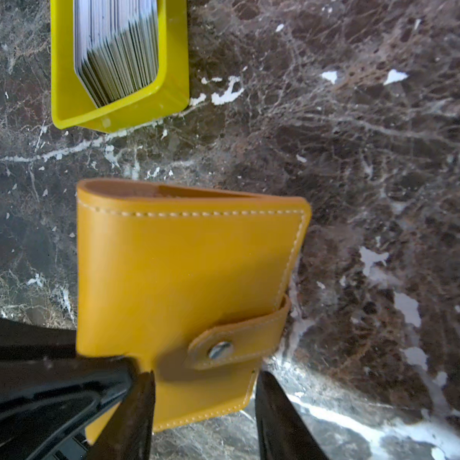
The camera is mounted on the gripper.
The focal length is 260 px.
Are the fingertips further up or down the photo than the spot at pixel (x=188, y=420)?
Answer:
Up
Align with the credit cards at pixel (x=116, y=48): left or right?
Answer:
left
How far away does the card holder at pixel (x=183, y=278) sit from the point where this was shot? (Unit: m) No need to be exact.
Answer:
0.09
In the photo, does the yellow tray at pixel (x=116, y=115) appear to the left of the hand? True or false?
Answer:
True
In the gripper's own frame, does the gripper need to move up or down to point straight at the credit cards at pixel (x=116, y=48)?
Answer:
up
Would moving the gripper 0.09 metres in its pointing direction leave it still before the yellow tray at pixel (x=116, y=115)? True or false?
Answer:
True
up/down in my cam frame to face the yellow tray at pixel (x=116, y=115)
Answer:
up
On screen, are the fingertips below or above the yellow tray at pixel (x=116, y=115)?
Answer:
Below
